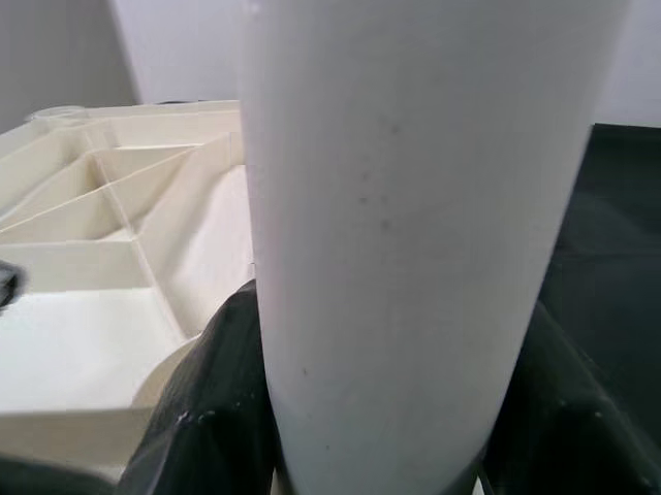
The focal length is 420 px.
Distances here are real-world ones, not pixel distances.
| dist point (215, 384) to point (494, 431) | 41 mm. |
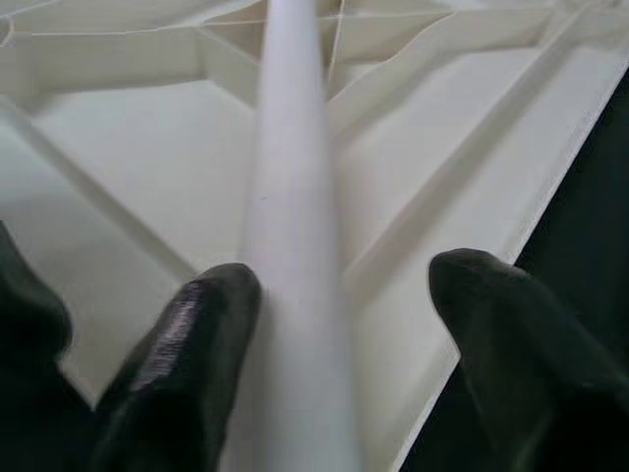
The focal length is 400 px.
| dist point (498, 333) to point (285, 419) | 49 mm. |
